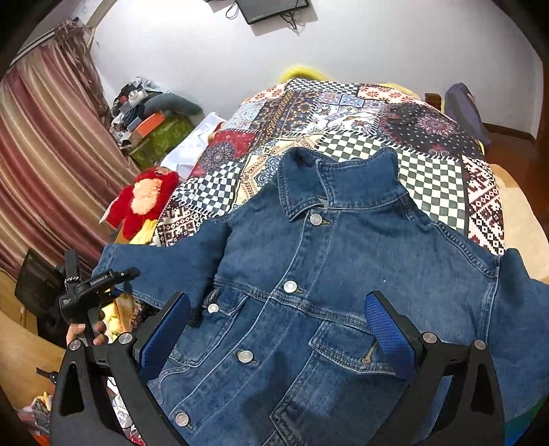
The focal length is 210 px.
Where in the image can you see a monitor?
(270, 7)

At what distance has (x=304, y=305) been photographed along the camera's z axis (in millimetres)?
234

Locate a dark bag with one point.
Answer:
(463, 106)

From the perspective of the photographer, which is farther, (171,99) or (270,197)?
(171,99)

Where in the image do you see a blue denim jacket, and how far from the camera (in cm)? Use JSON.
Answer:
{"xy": [326, 274], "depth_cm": 25.1}

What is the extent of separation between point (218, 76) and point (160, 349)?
1712 millimetres

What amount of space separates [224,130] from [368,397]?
28.78 inches

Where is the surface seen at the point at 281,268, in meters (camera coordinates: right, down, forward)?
(0.007, 0.051, 0.278)

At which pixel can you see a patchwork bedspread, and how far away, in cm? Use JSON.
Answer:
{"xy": [394, 113], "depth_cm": 39.2}

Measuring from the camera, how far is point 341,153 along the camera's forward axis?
1.113 feet

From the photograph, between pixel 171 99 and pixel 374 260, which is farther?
pixel 171 99

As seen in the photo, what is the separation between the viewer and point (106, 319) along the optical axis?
1.273 feet

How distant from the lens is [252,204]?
358mm

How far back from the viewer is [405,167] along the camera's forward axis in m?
0.298

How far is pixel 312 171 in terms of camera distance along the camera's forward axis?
31.4 cm

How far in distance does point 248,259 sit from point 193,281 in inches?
3.82

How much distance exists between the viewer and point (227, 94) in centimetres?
135.7

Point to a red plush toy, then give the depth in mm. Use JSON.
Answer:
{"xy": [144, 199], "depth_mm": 599}

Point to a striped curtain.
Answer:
(45, 144)

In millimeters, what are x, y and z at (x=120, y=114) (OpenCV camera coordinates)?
(-1348, -1008, 1234)

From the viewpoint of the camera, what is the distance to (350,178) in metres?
0.284

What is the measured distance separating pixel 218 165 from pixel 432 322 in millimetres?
615

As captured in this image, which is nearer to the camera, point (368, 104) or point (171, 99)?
point (368, 104)
